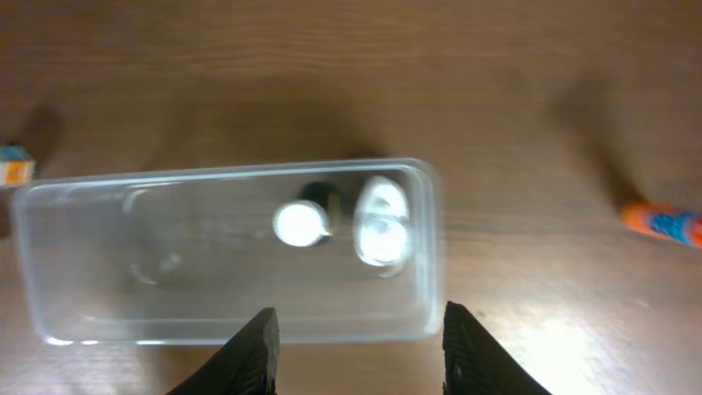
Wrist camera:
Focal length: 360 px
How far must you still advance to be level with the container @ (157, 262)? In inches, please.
Approx. 9.4 in.
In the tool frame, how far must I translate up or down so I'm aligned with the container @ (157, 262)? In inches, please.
The gripper should go 5.8 in down.
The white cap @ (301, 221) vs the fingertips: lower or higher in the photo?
The white cap @ (301, 221) is higher in the photo.
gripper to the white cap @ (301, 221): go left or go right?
Should be left.
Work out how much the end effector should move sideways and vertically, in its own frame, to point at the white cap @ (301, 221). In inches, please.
The gripper should go 1.3 in left and 1.7 in down.
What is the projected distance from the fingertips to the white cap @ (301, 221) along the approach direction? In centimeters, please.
Looks like 13.7 cm.
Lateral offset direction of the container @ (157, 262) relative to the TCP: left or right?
I'd say left.
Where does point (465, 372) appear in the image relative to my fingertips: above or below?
Point (465, 372) appears below the fingertips in the image.
